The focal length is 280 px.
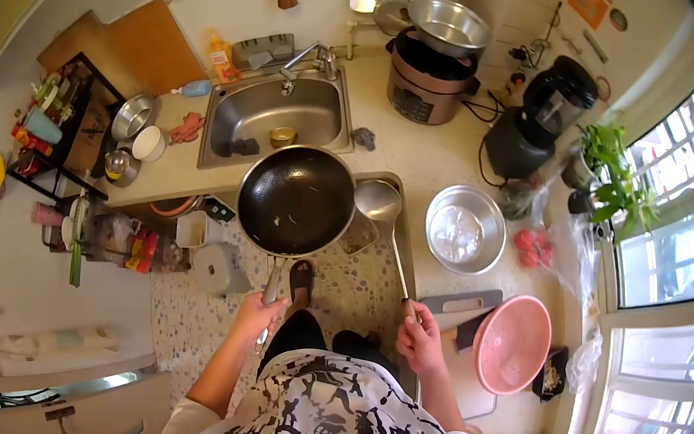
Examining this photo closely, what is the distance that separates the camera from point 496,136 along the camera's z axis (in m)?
0.807

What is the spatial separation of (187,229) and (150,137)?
0.726 meters

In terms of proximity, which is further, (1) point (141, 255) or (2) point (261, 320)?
(1) point (141, 255)

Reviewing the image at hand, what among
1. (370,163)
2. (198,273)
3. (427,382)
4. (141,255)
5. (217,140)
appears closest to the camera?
(427,382)

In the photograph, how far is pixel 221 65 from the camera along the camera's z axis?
881 millimetres

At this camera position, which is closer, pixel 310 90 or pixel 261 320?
pixel 261 320

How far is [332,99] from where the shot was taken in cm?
113.4

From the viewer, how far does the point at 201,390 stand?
36.3 cm

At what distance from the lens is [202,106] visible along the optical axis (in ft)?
3.157

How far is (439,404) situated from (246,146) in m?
1.097

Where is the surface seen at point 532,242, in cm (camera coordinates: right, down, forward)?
(59.3, 8.2, 72.7)

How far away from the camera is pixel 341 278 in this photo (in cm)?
153.5

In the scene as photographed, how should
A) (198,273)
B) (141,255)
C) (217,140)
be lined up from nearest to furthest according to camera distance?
(217,140), (141,255), (198,273)

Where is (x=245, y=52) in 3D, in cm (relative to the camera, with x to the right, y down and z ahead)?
(-39.7, -66.3, 90.4)

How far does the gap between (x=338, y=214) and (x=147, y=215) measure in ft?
4.226

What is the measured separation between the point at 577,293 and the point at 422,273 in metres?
0.527

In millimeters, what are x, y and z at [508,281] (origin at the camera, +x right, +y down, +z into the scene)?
(532, 210, 771)

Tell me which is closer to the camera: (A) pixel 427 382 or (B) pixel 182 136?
(A) pixel 427 382

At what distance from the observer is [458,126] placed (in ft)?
3.030

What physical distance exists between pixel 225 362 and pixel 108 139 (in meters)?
1.184

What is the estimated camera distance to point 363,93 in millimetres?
957

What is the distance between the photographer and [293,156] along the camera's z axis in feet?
2.344

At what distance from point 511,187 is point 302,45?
91.9 centimetres
